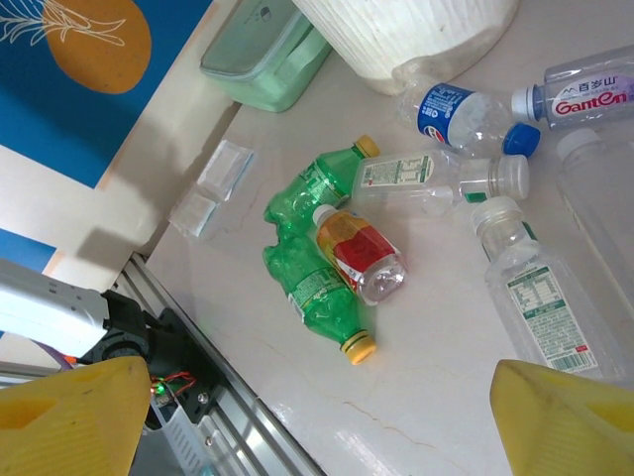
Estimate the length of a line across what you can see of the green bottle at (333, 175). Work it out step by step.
Actual span ≈ 15.1 cm
Edges: (278, 225), (373, 141)
Span in pixels = √((373 − 278)² + (225 − 141)²) = 127 px
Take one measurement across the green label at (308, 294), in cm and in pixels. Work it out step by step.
Actual span ≈ 5.6 cm
Edges: (293, 307), (336, 274)
Span in pixels = √((336 − 293)² + (307 − 274)²) = 54 px
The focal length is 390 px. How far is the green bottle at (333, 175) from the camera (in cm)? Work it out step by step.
Depth = focal length × actual span / span in pixels = 390 × 15.1 / 127 = 46.4 cm
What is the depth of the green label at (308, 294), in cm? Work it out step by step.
Depth = focal length × actual span / span in pixels = 390 × 5.6 / 54 = 40.4 cm
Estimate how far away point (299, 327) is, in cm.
45.7
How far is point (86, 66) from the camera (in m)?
0.63
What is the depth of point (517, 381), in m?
0.08
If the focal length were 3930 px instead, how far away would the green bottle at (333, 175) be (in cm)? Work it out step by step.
Depth = focal length × actual span / span in pixels = 3930 × 15.1 / 127 = 467.3 cm
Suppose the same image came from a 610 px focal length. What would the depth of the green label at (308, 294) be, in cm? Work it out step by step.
Depth = focal length × actual span / span in pixels = 610 × 5.6 / 54 = 63.3 cm
